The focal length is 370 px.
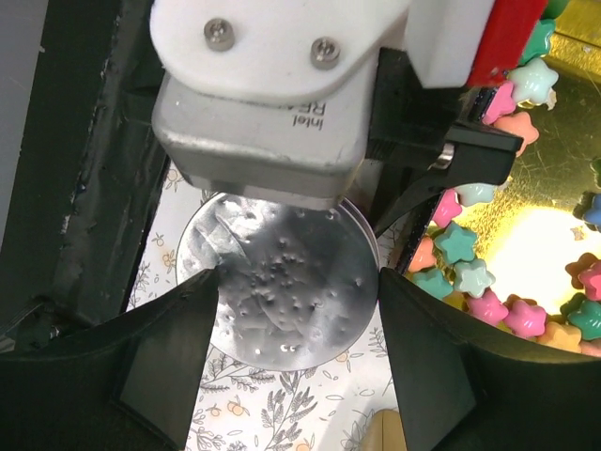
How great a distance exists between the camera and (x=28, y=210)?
29.7 centimetres

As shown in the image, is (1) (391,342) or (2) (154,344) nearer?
(2) (154,344)

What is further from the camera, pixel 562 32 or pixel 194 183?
pixel 562 32

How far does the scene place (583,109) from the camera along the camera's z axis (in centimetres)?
20.3

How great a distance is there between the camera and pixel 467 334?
0.273ft

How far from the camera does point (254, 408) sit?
29.0 centimetres

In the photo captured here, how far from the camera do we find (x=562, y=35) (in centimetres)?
19.9

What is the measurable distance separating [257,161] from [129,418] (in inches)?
2.29

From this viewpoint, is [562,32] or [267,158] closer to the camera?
[267,158]

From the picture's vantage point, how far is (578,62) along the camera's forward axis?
0.653 feet

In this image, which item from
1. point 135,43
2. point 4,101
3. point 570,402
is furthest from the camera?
point 4,101

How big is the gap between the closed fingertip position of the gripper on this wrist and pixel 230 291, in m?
0.028

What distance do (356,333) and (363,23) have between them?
0.116 m

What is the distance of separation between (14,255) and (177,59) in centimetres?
33.1

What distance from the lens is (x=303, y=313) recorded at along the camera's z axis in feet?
0.493

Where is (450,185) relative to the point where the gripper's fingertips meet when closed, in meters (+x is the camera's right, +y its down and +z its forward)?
(0.064, -0.038, 0.005)

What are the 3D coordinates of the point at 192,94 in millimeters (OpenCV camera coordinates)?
(-21, -25, 69)

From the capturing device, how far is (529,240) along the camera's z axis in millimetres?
221

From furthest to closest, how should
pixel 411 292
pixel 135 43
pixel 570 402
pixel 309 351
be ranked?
pixel 135 43, pixel 309 351, pixel 411 292, pixel 570 402

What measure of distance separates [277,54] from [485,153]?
89 mm

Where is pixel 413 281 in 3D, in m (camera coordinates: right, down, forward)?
(0.069, 0.031, 0.224)

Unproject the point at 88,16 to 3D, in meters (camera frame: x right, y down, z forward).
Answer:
(-0.148, -0.149, 0.254)

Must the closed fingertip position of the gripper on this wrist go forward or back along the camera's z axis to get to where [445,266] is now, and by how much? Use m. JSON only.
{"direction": "forward", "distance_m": 0.079}

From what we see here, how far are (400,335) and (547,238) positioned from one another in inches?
6.20

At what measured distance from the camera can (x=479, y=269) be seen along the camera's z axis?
0.216 m

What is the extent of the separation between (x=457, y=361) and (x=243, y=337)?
10.0 centimetres

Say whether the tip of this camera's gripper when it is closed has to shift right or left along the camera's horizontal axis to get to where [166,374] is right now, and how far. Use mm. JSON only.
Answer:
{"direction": "left", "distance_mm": 33}
